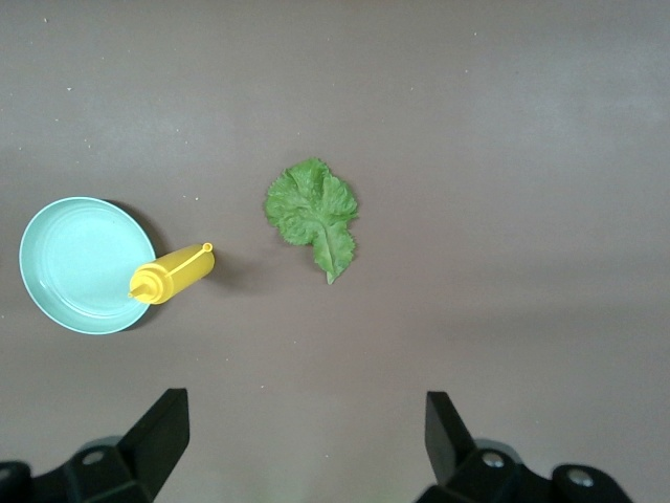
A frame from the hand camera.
### Quick one: in the hand's frame, is the leaf located at (313, 214) up or down from the tool line, and how far?
a: 6.7 cm down
b: 6.7 cm up
b

### Approach-axis distance from fingertips to the leaf located at (313, 214), please.
a: 39.5 cm
b: 68.2 cm
c: 203.1 cm
d: 117.7 cm
a

